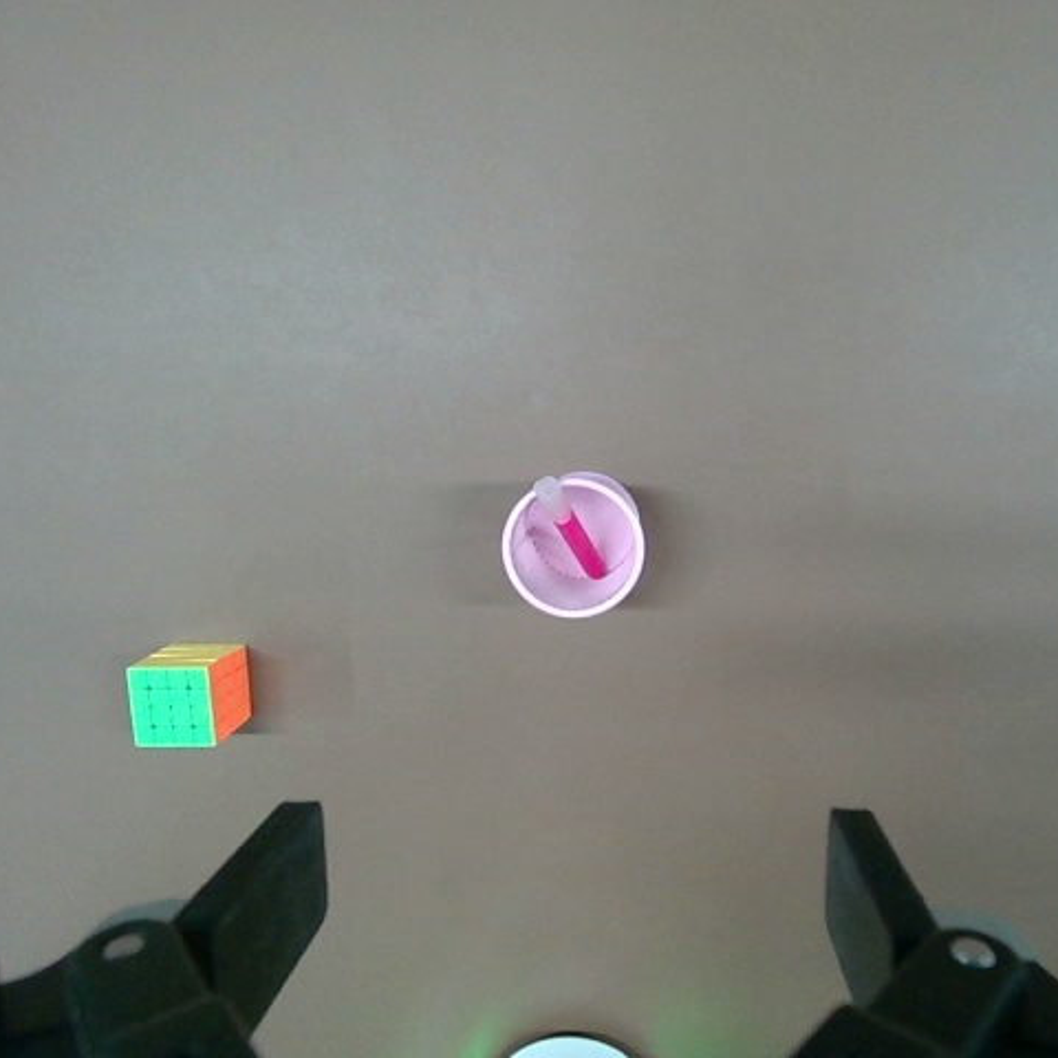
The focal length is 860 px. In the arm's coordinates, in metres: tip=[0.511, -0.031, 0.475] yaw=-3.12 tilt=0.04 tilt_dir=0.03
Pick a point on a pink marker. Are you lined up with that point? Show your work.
Pink marker: at (547, 490)
Going straight down, the gripper lands at: (639, 582)
Gap right in the picture ≈ -0.058 m
Gap up in the picture ≈ 0.060 m
Picture right, in the arm's axes = (cos(yaw), sin(yaw)) = (cos(-3.12), sin(-3.12)) = (-1.000, -0.022)
Picture up, in the arm's axes = (-sin(yaw), cos(yaw)) = (0.022, -1.000)
Move = gap right × picture right + gap up × picture up = -0.058 × (-1.000, -0.022) + 0.060 × (0.022, -1.000) = (0.059, -0.059) m
New position = tip + move = (0.511, -0.031) + (0.059, -0.059) = (0.570, -0.090) m
Distance to move = √(0.059² + (-0.059)²) = 0.083 m
Lined up (within 0.02 m)? 0.083 ≥ 0.02, so no
